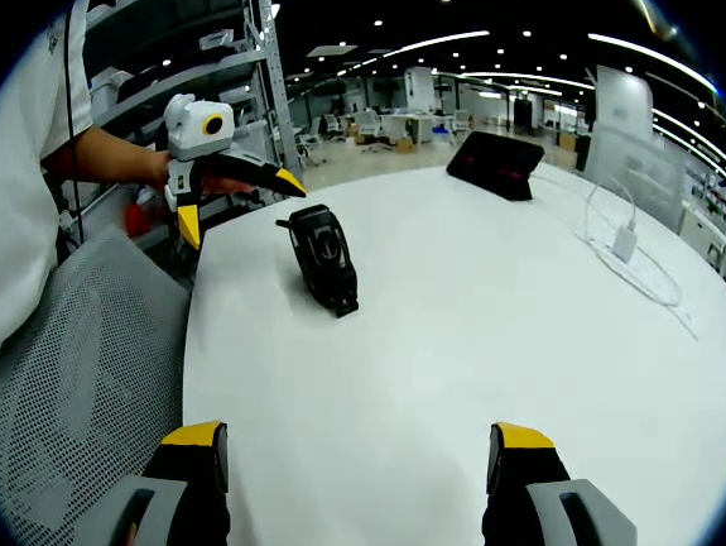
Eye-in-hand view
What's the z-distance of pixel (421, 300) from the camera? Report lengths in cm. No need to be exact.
The depth is 26 centimeters.
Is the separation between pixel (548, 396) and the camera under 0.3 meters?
yep
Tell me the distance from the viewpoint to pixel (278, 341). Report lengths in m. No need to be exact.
Looks like 0.23 meters.
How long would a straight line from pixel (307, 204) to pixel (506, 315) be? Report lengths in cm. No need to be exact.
Around 43 centimeters.
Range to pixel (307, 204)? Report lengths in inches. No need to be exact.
Pixel (307, 204) sits about 21 inches away.
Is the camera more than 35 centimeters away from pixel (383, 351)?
nope
